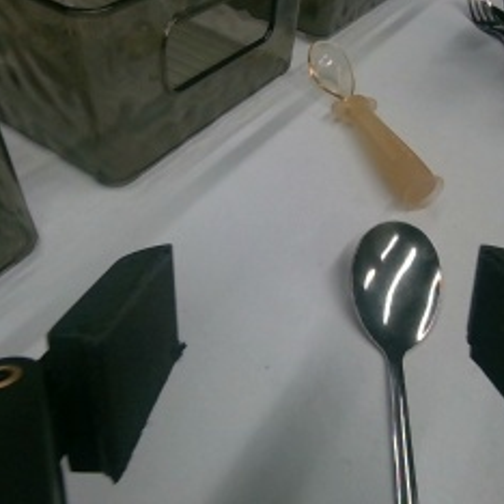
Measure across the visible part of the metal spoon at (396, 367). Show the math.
Real size ~ 9.2 cm
Edges: (396, 222), (396, 477)
Apparent size = 477 - 222 = 255 px
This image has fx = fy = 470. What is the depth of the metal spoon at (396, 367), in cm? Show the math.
Distance = focal length * real size / apparent size = 470 * 9.2 / 255 = 17.0 cm
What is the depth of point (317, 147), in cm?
24.5
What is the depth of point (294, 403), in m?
0.16
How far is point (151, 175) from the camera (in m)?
0.21
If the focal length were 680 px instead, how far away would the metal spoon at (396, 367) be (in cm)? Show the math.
Distance = focal length * real size / apparent size = 680 * 9.2 / 255 = 24.5 cm
